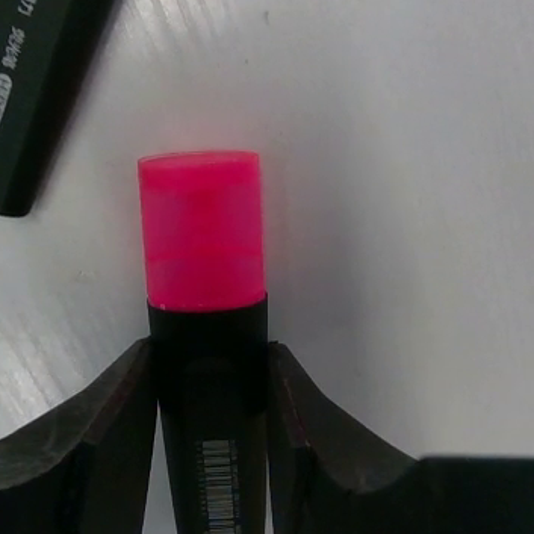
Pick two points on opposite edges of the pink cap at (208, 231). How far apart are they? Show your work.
Actual size ≈ 2.5 cm
Edges: (144, 235), (260, 228)
Apparent size = √((260 − 144)² + (235 − 228)²) = 116 px
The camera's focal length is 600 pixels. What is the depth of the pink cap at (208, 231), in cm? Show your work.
Depth = focal length × actual size / apparent size = 600 × 2.5 / 116 = 12.9 cm
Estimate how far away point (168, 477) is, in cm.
14.7
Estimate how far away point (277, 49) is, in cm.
12.6
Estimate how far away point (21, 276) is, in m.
0.140
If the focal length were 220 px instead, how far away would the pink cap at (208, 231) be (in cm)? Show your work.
Depth = focal length × actual size / apparent size = 220 × 2.5 / 116 = 4.7 cm
